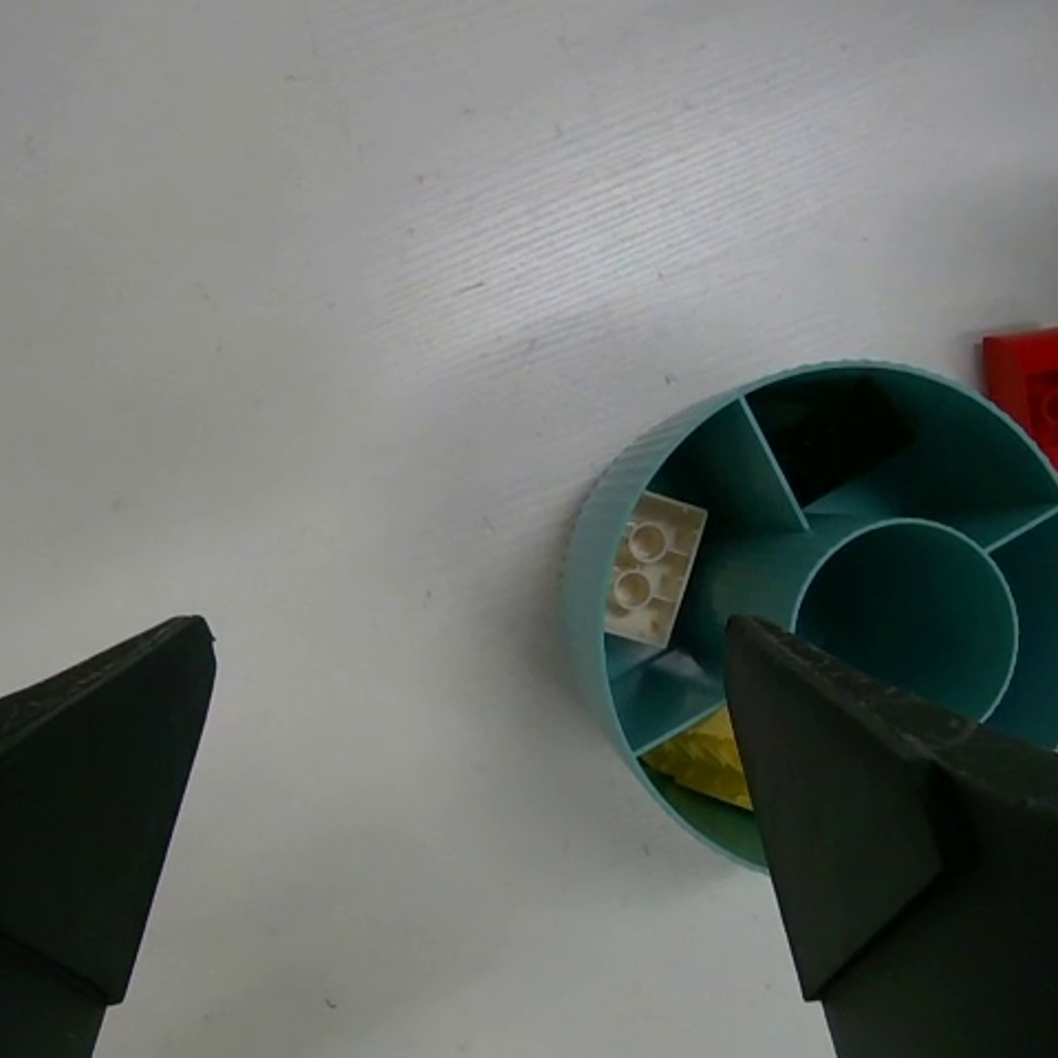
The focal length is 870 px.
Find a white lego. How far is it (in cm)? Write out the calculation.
Location: (653, 567)
Endpoints: (630, 639), (672, 500)
Apparent span = sqrt((672 - 630)^2 + (639 - 500)^2) = 145 px
Actual span ≈ 4.7 cm
Distance = focal length * actual span / apparent span = 870 * 4.7 / 145 = 28.2 cm
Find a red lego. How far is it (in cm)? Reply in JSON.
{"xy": [1048, 400], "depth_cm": 32.3}
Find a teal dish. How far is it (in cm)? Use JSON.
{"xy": [583, 578], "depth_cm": 26.1}
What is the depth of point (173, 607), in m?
0.312
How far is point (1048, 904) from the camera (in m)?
0.063
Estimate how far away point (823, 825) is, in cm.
10.6
